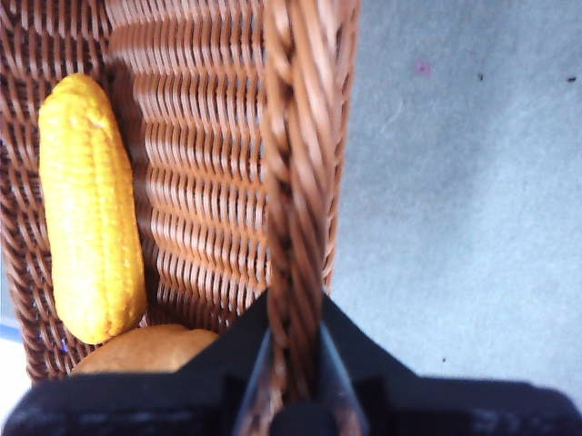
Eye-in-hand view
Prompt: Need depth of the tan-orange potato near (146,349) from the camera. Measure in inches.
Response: 7 inches

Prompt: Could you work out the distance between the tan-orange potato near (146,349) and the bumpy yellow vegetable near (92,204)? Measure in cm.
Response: 7 centimetres

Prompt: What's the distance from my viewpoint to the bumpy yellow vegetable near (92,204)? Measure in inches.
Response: 8 inches

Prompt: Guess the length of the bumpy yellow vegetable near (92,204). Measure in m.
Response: 0.13 metres

